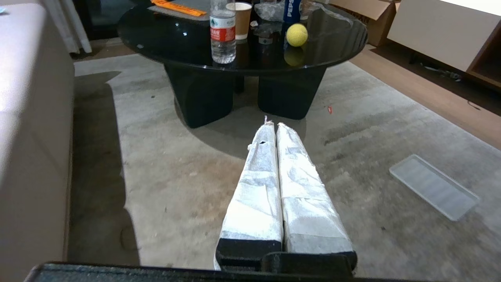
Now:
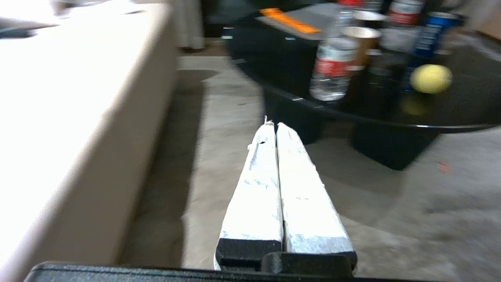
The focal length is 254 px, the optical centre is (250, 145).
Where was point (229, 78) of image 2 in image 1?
[132, 76]
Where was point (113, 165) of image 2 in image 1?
[38, 162]
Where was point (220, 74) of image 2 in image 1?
[121, 73]
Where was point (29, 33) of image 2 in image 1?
out of view
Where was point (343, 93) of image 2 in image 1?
[235, 54]
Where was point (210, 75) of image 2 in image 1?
[111, 75]
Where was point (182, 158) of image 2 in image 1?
[106, 157]
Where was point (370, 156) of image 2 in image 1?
[276, 114]
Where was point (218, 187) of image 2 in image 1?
[152, 172]
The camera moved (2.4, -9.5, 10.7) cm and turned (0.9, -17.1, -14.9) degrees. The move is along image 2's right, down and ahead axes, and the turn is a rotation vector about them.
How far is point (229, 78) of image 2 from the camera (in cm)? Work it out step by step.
In image 1: (132, 76)
Lens distortion: small
Corrected for the turn = (132, 76) rotated by (-0.9, 17.1, 14.9) degrees = (234, 69)
Parallax in y = 69 - 78 = -9 px, too small to triangulate
Depth by eye ≈ 151.4 cm
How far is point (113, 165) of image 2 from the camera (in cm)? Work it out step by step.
In image 1: (38, 162)
Lens distortion: small
Corrected for the turn = (38, 162) rotated by (-0.9, 17.1, 14.9) degrees = (145, 126)
Parallax in y = 126 - 165 = -39 px
Pixels from centre = 126 - 145 = -19 px
Depth = (focal length · move down - pixels from centre · move ahead) / parallax = (254 · (-9.5) - (-19) · 10.7) / (-39) = (-2413 - (-203.3)) / (-39) = -2209.7 / (-39) = 56.7 cm
